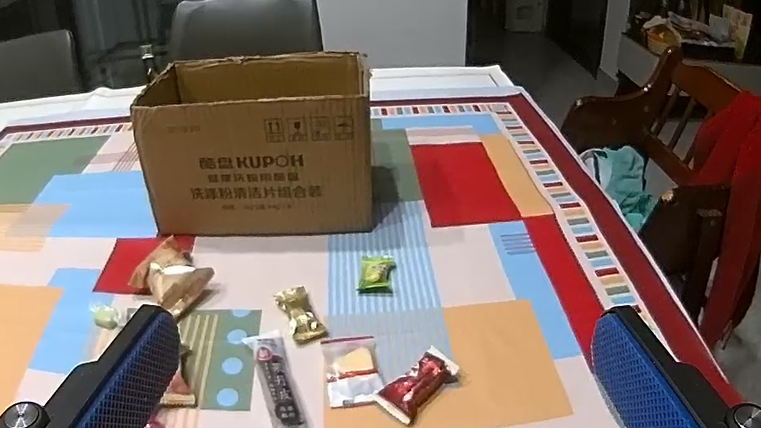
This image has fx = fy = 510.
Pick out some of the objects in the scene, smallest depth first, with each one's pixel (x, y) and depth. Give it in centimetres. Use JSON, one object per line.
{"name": "brown snack packet", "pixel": [178, 393], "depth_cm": 33.1}
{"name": "red snack packet", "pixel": [403, 398], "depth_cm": 33.3}
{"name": "gold wrapped candy", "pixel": [305, 326], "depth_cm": 40.1}
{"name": "brown snack packet", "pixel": [176, 289], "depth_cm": 40.9}
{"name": "green snack packet", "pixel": [375, 270], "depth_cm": 45.2}
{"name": "cardboard box", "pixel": [274, 144], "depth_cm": 46.0}
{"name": "wooden armchair", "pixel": [683, 231], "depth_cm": 66.1}

